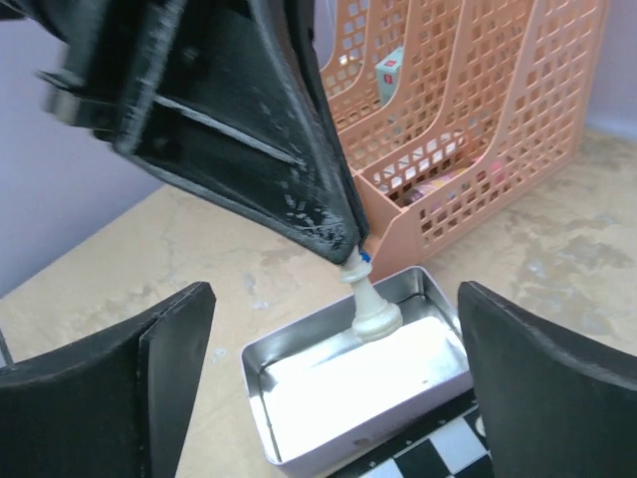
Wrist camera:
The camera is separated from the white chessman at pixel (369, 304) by 15.9 centimetres.
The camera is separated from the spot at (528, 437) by 9.3 centimetres.
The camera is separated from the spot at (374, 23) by 55.5 centimetres.
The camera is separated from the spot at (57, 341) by 53.7 centimetres.
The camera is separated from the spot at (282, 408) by 39.8 centimetres.
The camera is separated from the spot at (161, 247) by 60.6 centimetres.
